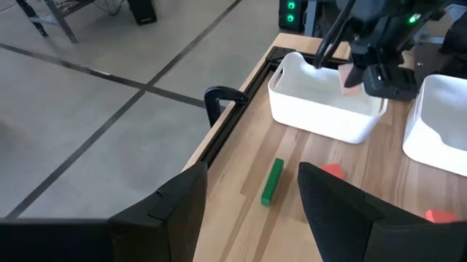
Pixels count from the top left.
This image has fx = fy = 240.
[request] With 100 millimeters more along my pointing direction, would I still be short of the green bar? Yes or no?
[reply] Yes
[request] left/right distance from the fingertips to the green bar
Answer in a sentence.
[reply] The side-to-side move that centers the gripper on the green bar is 48 millimeters to the right.
